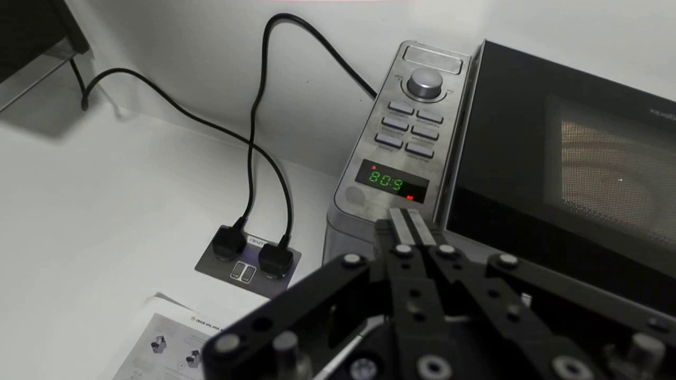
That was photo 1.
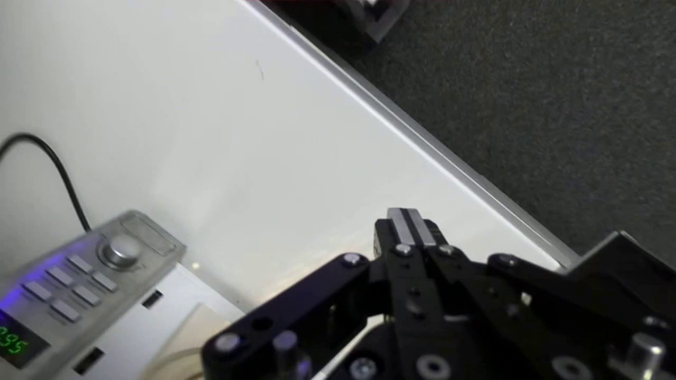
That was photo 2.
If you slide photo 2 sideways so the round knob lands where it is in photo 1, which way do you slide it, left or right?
right
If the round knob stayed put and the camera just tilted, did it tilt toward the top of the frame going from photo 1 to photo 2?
yes
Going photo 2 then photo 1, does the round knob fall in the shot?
no
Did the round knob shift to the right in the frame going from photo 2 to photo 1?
yes
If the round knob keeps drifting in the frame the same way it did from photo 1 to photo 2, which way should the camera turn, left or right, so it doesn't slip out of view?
left
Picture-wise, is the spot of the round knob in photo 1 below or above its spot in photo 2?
above
